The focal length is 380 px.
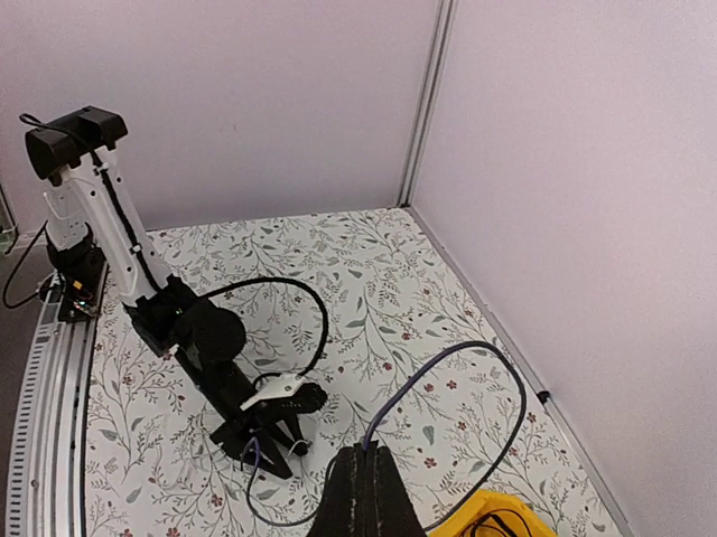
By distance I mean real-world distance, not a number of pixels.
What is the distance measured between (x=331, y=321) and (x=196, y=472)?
33.5 cm

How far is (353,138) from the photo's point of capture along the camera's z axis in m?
0.85

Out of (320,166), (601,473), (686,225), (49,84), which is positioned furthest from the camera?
(320,166)

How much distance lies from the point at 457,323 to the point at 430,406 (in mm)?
191

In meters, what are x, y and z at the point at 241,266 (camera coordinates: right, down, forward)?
(-0.232, 0.001, 0.724)

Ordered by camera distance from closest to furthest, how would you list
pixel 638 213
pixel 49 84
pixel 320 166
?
1. pixel 638 213
2. pixel 49 84
3. pixel 320 166

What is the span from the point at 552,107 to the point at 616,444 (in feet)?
1.80

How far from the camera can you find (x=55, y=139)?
27.7 cm

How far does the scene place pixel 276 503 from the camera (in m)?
0.40

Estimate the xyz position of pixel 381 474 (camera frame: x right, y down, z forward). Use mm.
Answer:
(5, 46, 76)

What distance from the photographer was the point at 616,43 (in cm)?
39.0

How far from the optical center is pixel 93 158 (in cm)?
31.2

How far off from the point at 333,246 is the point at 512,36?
1.843 ft

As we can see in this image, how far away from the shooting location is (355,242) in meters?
0.83

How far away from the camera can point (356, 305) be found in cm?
68.8

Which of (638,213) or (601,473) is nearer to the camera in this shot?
(638,213)

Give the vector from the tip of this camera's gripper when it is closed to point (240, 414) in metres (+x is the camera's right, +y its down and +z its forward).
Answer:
(-0.138, 0.117, 0.306)

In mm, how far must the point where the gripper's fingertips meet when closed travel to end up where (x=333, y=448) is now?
431

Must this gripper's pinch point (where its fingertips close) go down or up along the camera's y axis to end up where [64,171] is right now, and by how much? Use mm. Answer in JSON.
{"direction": "up", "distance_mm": 147}

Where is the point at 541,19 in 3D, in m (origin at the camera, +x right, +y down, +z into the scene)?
(0.310, -0.422, 0.508)

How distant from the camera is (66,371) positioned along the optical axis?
472 mm

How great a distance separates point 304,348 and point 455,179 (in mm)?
509

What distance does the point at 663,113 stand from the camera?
0.35 meters

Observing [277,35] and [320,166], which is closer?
[277,35]

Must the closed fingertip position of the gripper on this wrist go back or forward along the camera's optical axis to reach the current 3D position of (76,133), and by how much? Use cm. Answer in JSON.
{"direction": "forward", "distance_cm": 21.3}

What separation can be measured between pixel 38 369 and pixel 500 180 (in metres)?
0.90

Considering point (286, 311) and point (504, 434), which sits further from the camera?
point (286, 311)
